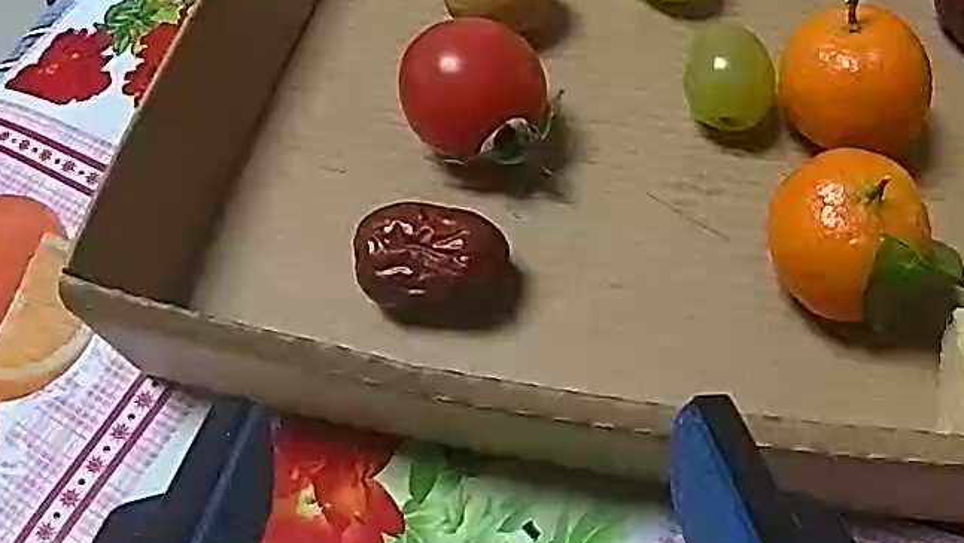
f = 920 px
To reach the tomato at (x=470, y=79), does the cardboard tray at (x=213, y=246) need to go left or right, judging by the image?
A. right B. left
Answer:
A. right
The wrinkled date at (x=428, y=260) is where the cardboard tray at (x=213, y=246) has to end up. Which way does it move, left or right?
A. left B. right
Answer:
B. right
Which direction in the image, down or up, should the cardboard tray at (x=213, y=246) be moved toward the tomato at (x=470, y=79)?
A. up B. down
Answer:
A. up
On the screen, which way vertically is the tomato at (x=470, y=79) from the wrinkled date? Up or down?
A. up B. down
Answer:
A. up
Is the width of the tomato at (x=470, y=79) greater than 80 millimetres?
A. Yes B. No
Answer:
B. No
